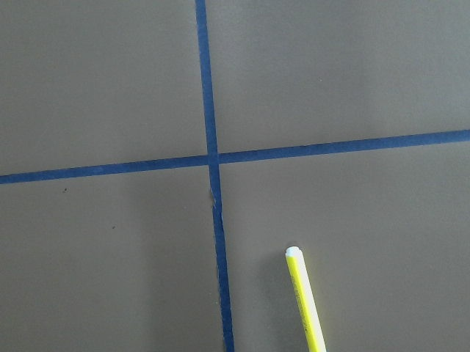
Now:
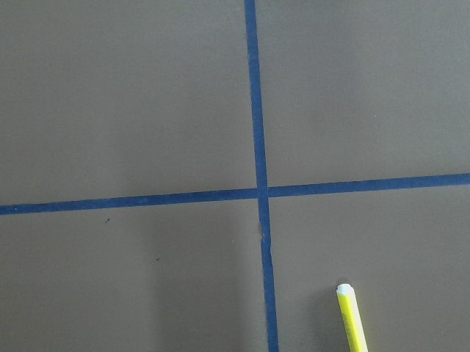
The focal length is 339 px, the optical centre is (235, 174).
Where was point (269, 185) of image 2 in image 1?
[219, 151]
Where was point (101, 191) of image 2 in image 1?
[59, 161]
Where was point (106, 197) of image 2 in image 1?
[63, 168]
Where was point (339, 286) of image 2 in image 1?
[288, 249]
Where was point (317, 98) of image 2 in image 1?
[264, 65]
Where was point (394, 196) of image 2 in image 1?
[341, 159]
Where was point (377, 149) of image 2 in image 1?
[324, 113]
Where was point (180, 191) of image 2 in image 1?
[134, 160]
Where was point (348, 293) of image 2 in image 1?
[296, 256]
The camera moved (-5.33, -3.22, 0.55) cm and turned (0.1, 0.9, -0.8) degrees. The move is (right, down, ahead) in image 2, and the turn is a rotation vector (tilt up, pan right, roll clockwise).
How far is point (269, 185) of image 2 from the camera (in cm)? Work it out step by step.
In image 1: (219, 151)
Lens distortion: small
With the camera's turn undone = (219, 151) rotated by (-0.1, -0.9, 0.8) degrees = (214, 151)
Shift in x = 214 - 269 = -55 px
Pixels from centre = 214 - 235 = -21 px
Depth = (focal length × move right - pixels from centre × move ahead) / shift = (339 × (-5.33) - (-21) × 0.55) / (-55) = (-1806.87 - (-11.55)) / (-55) = -1795.32 / (-55) = 32.6 cm
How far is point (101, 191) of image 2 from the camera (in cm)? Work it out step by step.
In image 1: (59, 161)
Lens distortion: small
With the camera's turn undone = (59, 161) rotated by (-0.1, -0.9, 0.8) degrees = (52, 159)
Shift in x = 52 - 101 = -49 px
Pixels from centre = 52 - 235 = -183 px
Depth = (focal length × move right - pixels from centre × move ahead) / shift = (339 × (-5.33) - (-183) × 0.55) / (-49) = (-1806.87 - (-100.65)) / (-49) = -1706.22 / (-49) = 34.8 cm
